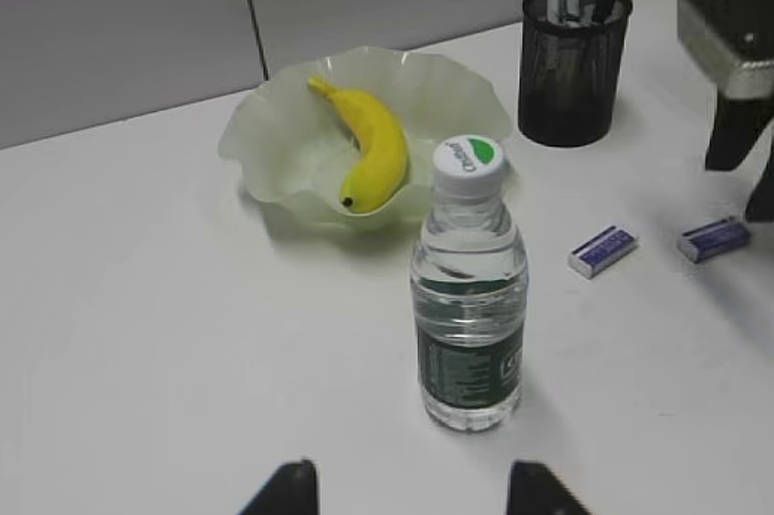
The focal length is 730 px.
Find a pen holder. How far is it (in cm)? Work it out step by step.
Location: (572, 68)
Edge pixels: (520, 63), (618, 68)
Size in pixels = √((618 - 520)² + (68 - 63)²) = 98 px
Actual size ≈ 7.5 cm
Depth = focal length × actual size / size in pixels = 730 × 7.5 / 98 = 55.9 cm
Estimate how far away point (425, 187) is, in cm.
48.8
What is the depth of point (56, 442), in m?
0.44
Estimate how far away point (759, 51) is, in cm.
32.7
